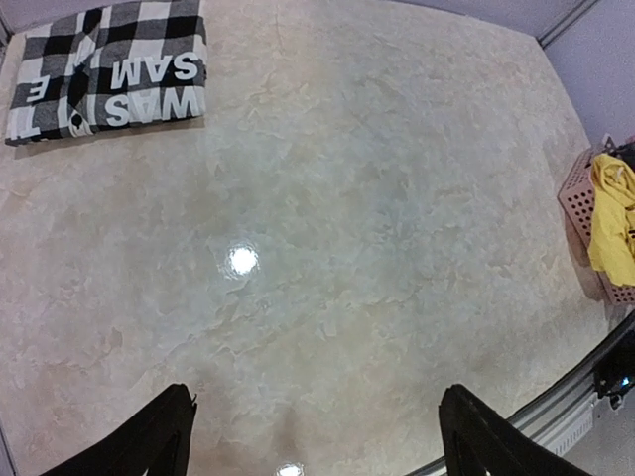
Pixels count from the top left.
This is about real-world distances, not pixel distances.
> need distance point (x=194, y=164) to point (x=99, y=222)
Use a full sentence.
The real-world distance between point (x=194, y=164) and point (x=99, y=222) is approximately 12.2 centimeters.
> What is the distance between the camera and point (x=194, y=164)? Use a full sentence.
The distance between the lens and point (x=194, y=164) is 34.6 centimeters.
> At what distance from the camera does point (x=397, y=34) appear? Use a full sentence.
Point (x=397, y=34) sits 48.2 centimeters from the camera.
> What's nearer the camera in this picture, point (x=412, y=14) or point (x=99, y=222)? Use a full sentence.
From the camera's viewpoint, the closer of point (x=412, y=14) and point (x=99, y=222) is point (x=99, y=222).
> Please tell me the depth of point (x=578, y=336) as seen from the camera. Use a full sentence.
Looking through the camera, point (x=578, y=336) is about 43.4 centimeters away.
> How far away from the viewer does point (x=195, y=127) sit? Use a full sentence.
The estimated depth of point (x=195, y=127) from the camera is 35.6 centimeters.
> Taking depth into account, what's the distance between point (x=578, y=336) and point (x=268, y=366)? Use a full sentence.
The 3D distance between point (x=578, y=336) and point (x=268, y=366) comes to 51.0 centimeters.
